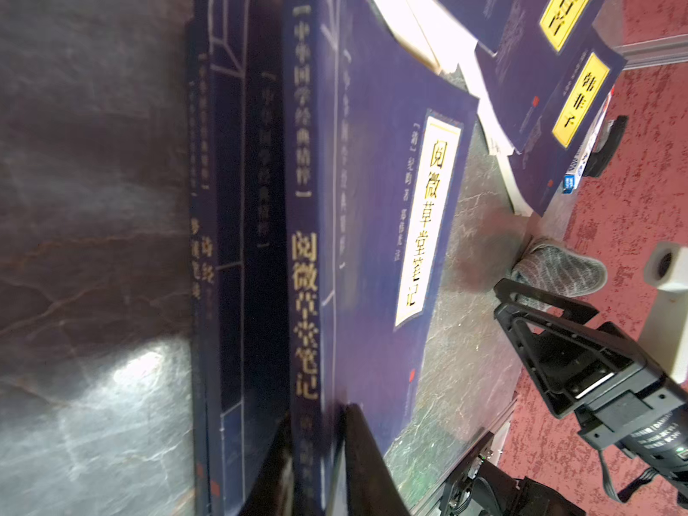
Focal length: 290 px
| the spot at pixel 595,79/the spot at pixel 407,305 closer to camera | The spot at pixel 407,305 |
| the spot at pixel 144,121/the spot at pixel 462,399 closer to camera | The spot at pixel 144,121 |
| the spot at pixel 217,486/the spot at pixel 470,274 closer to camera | The spot at pixel 217,486 |
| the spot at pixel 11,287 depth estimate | 6.8 cm |
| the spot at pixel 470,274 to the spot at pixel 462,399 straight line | 19.2 cm |
